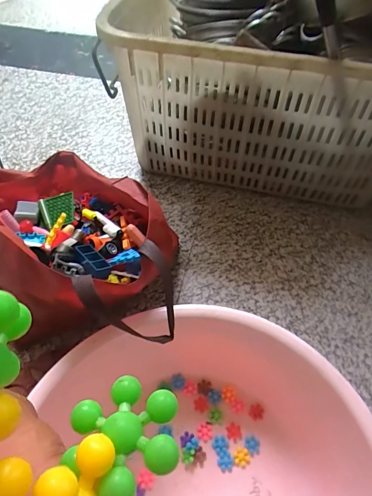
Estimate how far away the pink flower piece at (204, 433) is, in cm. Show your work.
Edges: (205, 421), (205, 442)
Physical span ~ 3.5 cm
Apparent span = 442 - 421 = 21 px
Focal length ~ 340 px
Distance = focal length * physical span / apparent span = 340 * 3.5 / 21 = 56.7 cm
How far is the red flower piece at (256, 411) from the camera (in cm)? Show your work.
Edges: (256, 403), (256, 420)
Physical span ~ 3.1 cm
Apparent span = 420 - 403 = 17 px
Distance = focal length * physical span / apparent span = 340 * 3.1 / 17 = 62.0 cm
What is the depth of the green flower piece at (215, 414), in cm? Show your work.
Edges: (215, 405), (215, 424)
Physical span ~ 3.2 cm
Apparent span = 424 - 405 = 19 px
Distance = focal length * physical span / apparent span = 340 * 3.2 / 19 = 57.3 cm
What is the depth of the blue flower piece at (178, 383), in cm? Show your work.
Edges: (178, 373), (178, 390)
Physical span ~ 3.1 cm
Apparent span = 390 - 373 = 17 px
Distance = focal length * physical span / apparent span = 340 * 3.1 / 17 = 62.0 cm
